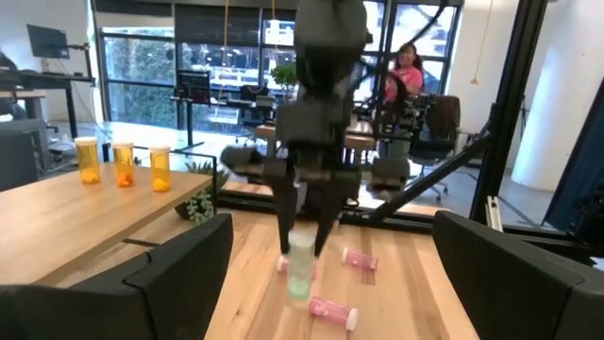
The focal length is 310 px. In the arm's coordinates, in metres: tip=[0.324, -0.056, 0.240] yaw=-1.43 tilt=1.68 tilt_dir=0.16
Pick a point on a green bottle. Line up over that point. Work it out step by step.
Green bottle: pixel (301, 264)
Going straight down, the gripper lands: below the picture
Offset right in the picture ≈ -0.004 m
Offset up in the picture ≈ 0.150 m
Picture right, in the arm's axes = (cos(yaw), sin(yaw)) = (cos(-1.43), sin(-1.43)) = (0.140, -0.990)
Picture up, in the arm's axes = (-sin(yaw), cos(yaw)) = (0.990, 0.140)
Move = offset right · picture right + offset up · picture up = -0.004 · (0.140, -0.990) + 0.150 · (0.990, 0.140) = (0.148, 0.025) m
Goal = tip + move = (0.324, -0.056) + (0.148, 0.025) = (0.472, -0.031) m
Distance to move = √(0.148² + 0.025²) = 0.150 m
Lined up to begin with (within 0.02 m)? 0.150 ≥ 0.02, so no
